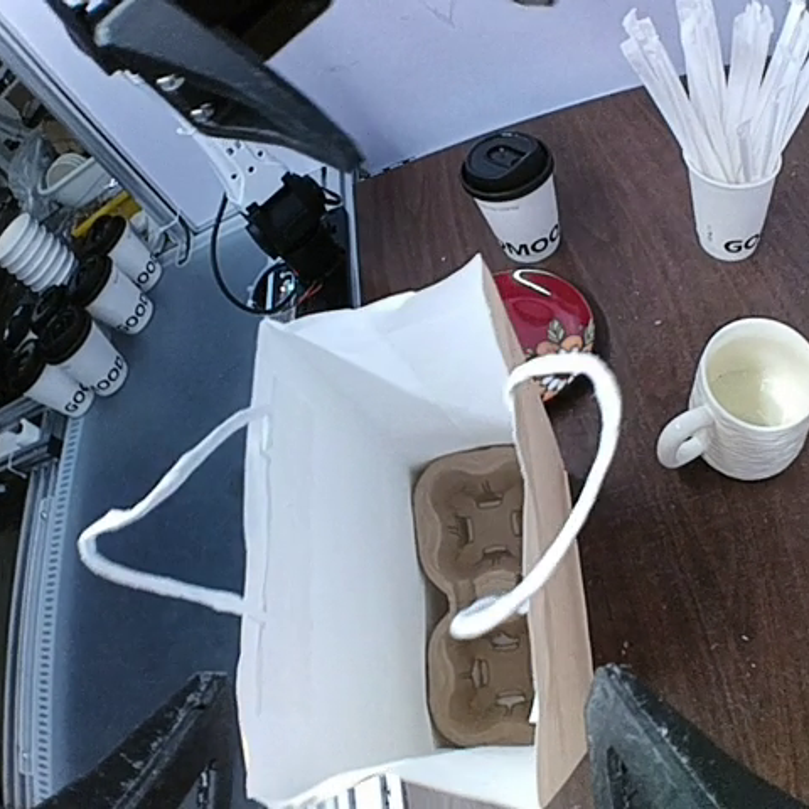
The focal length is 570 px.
(1) In which lateral direction, left or right, does the paper bag at (381, 388) sit relative to the gripper?
Solution: left
(2) Is the handle at (688, 447) positioned to the left or right of the gripper in this frame?
Solution: right
(3) Along the gripper's pointing direction, how far is the fingertip plane from the handle at (688, 447) (m)?
Solution: 0.289
(4) In the direction the fingers point, how far is the paper bag at (381, 388) ahead of the jaws (m)?
Solution: 0.227
